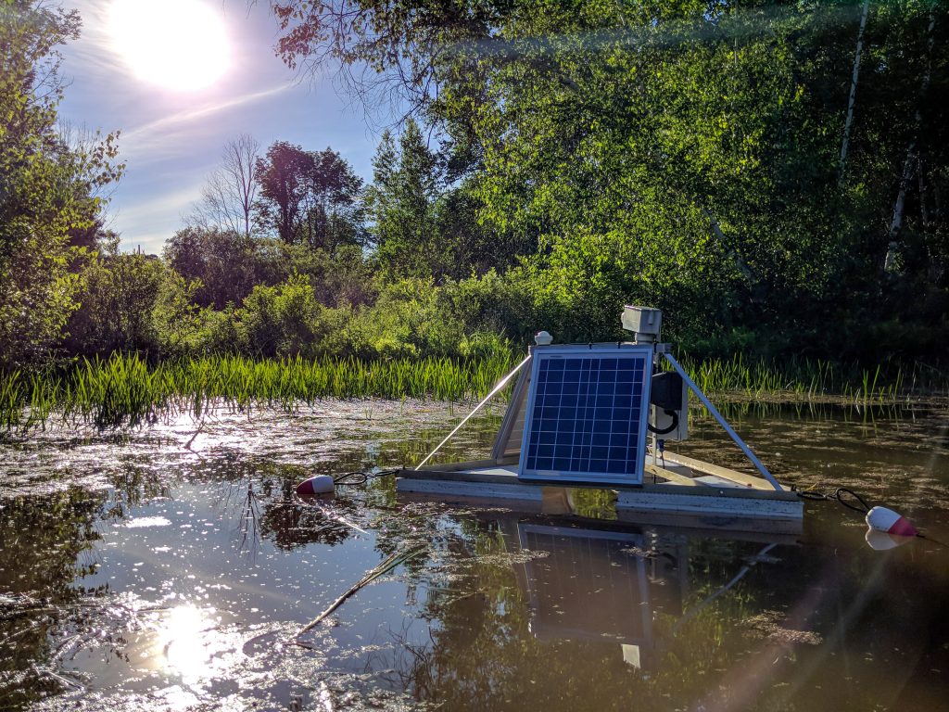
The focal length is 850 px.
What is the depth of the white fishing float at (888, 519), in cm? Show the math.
Edges: (865, 519), (917, 531)
True span ≈ 34.4 cm
Span in the image = √((917 − 865)² + (531 − 519)²) = 53 px
Distance = focal length × true span ÷ span in the image = 850 × 34.4 ÷ 53 = 551.7 cm
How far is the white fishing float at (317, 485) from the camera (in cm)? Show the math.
Edges: (295, 487), (335, 485)
True span ≈ 31.2 cm
Span in the image = √((335 − 295)² + (487 − 485)²) = 40 px
Distance = focal length × true span ÷ span in the image = 850 × 31.2 ÷ 40 = 663.0 cm
